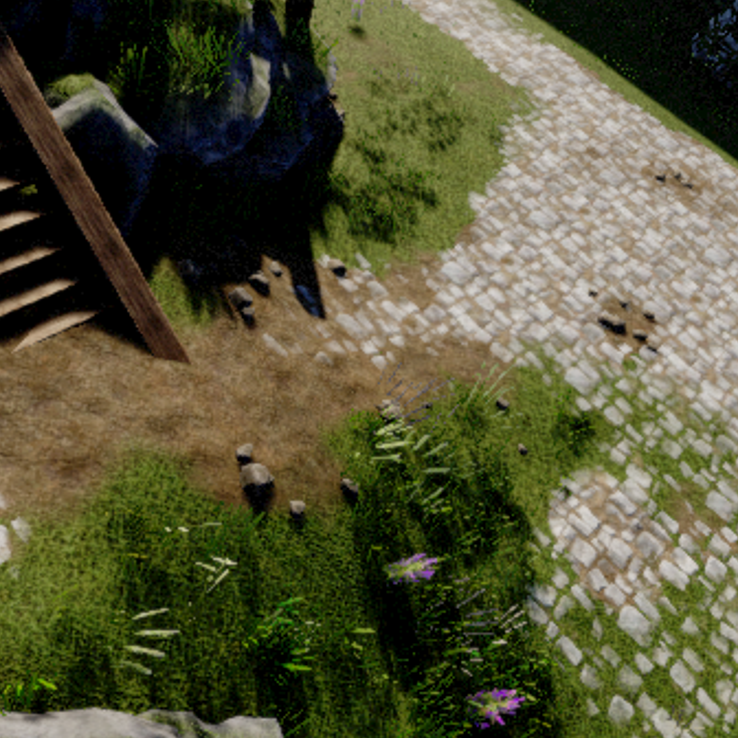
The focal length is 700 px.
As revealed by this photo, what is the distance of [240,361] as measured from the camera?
8.28 metres

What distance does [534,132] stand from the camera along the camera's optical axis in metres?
15.8

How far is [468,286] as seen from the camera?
40.0 feet

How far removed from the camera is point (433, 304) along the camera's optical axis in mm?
11669

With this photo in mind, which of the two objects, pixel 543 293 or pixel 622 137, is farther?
pixel 622 137

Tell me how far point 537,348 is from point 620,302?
7.76ft

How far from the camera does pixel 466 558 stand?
8982 millimetres

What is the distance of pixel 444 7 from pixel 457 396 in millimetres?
12705

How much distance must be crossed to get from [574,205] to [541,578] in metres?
8.37

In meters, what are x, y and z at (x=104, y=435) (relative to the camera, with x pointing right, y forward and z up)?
(-2.58, 6.74, -0.65)

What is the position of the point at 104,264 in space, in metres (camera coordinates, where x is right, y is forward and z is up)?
(-2.83, 7.40, 1.11)

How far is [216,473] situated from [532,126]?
12.2 meters

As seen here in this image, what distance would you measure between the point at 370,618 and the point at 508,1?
18.2 metres

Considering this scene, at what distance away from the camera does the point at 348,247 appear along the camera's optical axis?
1181 centimetres

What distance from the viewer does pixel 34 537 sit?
5.93 metres

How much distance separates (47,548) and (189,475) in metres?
1.49

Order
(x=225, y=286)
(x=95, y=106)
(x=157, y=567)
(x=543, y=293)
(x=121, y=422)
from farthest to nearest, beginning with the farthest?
(x=543, y=293) → (x=225, y=286) → (x=95, y=106) → (x=121, y=422) → (x=157, y=567)

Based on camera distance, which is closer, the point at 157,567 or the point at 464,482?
the point at 157,567

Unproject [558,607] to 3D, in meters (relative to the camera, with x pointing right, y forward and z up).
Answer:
(2.38, 8.92, -3.01)

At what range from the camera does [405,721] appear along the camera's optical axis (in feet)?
24.6

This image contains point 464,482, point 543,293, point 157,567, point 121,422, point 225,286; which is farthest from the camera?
point 543,293

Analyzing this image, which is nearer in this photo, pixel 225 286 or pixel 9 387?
pixel 9 387

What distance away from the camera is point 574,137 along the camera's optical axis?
53.1ft
